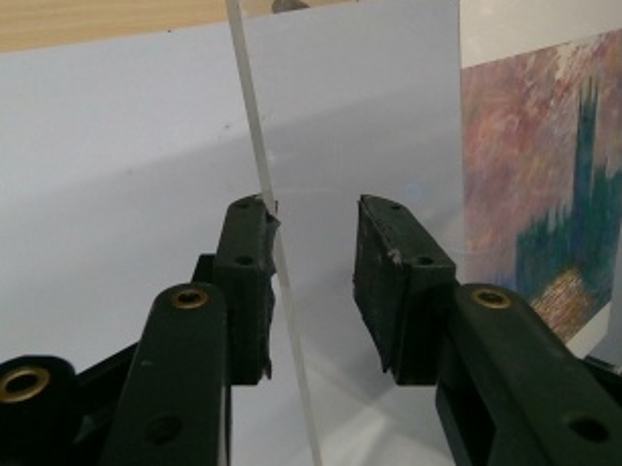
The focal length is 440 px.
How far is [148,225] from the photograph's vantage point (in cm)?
26.3

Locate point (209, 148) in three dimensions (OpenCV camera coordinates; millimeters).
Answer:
(-71, -59, 304)

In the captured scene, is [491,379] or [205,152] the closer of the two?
[491,379]

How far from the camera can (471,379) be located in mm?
75

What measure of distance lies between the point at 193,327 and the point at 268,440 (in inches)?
7.69

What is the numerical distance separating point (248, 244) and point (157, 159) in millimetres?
221

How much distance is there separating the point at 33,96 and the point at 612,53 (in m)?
0.320

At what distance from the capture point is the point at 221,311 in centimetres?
7.1

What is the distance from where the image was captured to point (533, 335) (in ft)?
0.224

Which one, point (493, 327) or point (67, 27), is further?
point (67, 27)

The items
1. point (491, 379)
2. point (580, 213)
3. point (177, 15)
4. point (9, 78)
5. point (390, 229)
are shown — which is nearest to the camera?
point (491, 379)

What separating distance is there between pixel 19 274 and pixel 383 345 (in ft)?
0.701

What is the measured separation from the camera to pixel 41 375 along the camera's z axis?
0.192 ft

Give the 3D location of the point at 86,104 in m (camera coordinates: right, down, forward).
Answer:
(-0.149, -0.085, 0.281)

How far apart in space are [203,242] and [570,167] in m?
0.201

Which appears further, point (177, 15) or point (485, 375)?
point (177, 15)

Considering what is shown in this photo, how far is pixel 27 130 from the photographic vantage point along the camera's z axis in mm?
258

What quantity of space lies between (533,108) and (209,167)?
0.196 m

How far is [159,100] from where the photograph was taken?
30.5 cm

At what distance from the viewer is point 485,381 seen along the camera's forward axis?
0.065 meters

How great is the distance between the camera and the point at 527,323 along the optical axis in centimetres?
7.1

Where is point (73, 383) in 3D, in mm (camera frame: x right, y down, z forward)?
(-33, 21, 59)

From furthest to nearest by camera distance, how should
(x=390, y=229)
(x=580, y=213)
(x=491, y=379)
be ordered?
(x=580, y=213) > (x=390, y=229) > (x=491, y=379)
